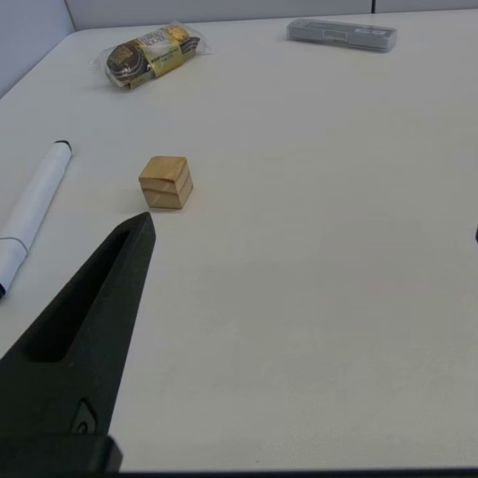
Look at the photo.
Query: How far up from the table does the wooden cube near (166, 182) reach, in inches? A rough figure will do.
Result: 1 inch
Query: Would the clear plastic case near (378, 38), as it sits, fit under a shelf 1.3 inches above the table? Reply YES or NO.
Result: YES
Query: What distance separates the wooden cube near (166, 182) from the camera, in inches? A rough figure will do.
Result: 11 inches
